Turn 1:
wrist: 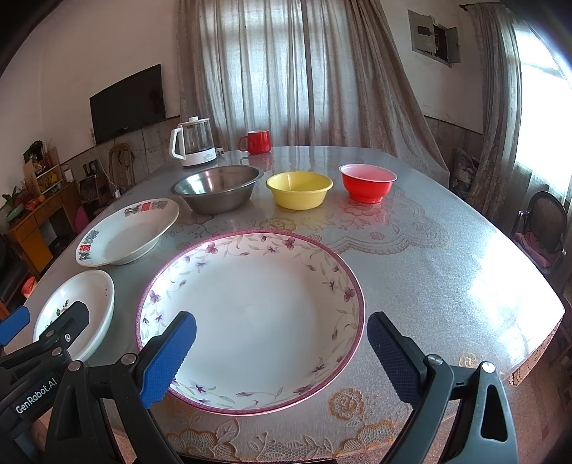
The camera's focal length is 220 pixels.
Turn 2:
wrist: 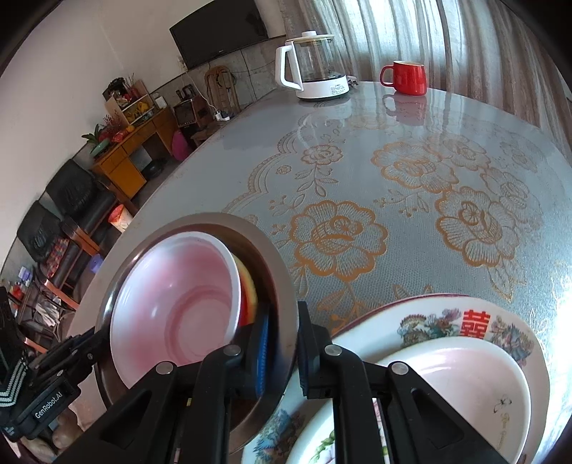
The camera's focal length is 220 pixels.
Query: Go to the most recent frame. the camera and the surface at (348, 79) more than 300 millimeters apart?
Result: yes
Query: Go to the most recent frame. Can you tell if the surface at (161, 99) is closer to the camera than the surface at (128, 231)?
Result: no
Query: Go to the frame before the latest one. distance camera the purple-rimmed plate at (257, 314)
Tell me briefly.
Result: 192 millimeters.
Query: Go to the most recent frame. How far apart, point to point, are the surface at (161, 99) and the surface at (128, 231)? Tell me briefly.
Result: roughly 2730 millimeters
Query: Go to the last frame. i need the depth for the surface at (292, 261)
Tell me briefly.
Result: The depth is 185 millimeters.
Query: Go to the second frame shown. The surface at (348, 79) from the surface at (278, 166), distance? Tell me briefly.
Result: They're about 411 millimeters apart.
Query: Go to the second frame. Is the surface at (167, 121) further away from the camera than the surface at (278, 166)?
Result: yes
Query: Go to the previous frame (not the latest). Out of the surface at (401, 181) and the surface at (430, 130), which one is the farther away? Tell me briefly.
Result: Farther: the surface at (430, 130)
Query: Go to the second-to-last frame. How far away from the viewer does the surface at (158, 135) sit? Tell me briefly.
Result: Depth: 1680 millimeters.
